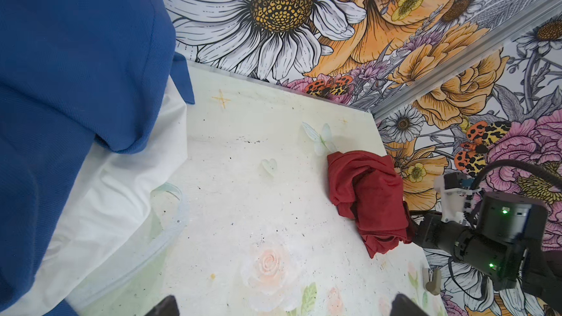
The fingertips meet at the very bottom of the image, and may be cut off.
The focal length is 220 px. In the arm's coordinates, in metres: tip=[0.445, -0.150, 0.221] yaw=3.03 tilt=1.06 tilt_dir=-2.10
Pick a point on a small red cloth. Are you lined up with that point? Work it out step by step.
Small red cloth: at (365, 185)
Spot straight below the gripper: (175, 305)
Error right in the image ≈ 0.321 m
Error up in the image ≈ 0.209 m
Image right, in the arm's axes = (cos(yaw), sin(yaw)) = (cos(3.03), sin(3.03)) = (-0.994, 0.111)
Image up, in the arm's axes = (-sin(yaw), cos(yaw)) = (-0.111, -0.994)
Move = error right · image right + error up · image up = 0.321 · (-0.994, 0.111) + 0.209 · (-0.111, -0.994) = (-0.342, -0.172) m
Goal = tip + move = (0.445, -0.150) + (-0.342, -0.172) = (0.103, -0.322) m
Length of the move = √((-0.342)² + (-0.172)²) = 0.383 m
Lined up (within 0.02 m)? 0.383 ≥ 0.02, so no
